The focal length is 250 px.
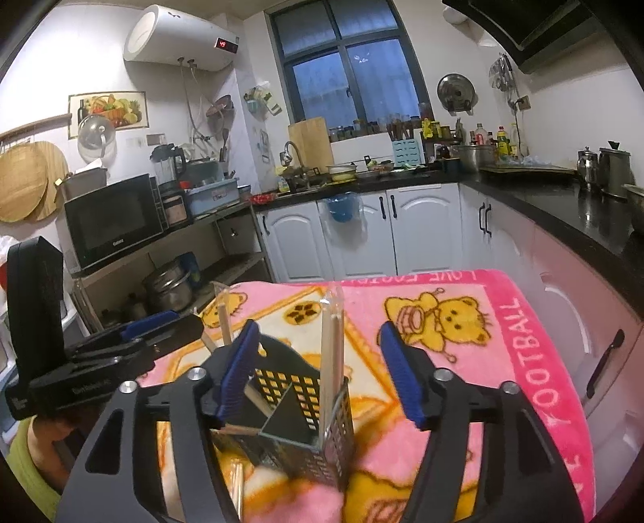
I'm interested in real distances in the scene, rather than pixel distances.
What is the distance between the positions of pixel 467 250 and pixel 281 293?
3.427 ft

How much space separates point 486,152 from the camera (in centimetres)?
98.4

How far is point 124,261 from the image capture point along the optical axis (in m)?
0.720

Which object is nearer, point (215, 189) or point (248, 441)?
point (248, 441)

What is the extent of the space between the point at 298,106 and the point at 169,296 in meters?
1.800

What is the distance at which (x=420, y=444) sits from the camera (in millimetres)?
208

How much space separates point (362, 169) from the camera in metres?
1.736

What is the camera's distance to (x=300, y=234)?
1538 mm

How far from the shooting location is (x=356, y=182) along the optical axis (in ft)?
4.388

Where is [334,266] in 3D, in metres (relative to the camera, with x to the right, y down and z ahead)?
(0.093, 0.013, 1.570)

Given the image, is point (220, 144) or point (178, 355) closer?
point (178, 355)

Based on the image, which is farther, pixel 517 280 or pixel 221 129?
pixel 221 129

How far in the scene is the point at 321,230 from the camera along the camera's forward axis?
148.3cm

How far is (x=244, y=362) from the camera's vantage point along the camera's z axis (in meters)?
0.092

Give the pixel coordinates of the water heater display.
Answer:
(224, 43)

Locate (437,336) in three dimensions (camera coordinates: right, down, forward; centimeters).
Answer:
(19.9, 12.2, 37.1)

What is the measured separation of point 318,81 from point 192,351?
85.20 inches

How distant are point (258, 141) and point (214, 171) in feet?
1.782
